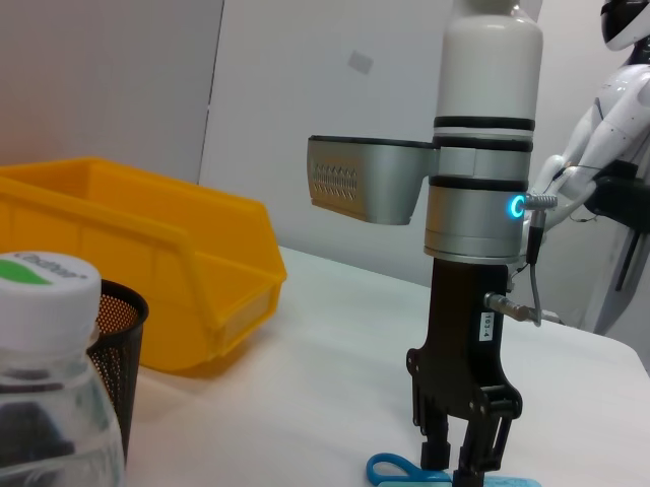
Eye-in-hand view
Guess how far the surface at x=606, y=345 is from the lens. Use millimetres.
724
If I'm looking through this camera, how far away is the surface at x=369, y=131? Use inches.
32.4
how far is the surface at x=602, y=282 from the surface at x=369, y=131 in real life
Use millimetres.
1449
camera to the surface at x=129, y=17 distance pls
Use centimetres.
64.0
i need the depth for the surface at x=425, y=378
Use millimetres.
387
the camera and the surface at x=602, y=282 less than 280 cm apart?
yes
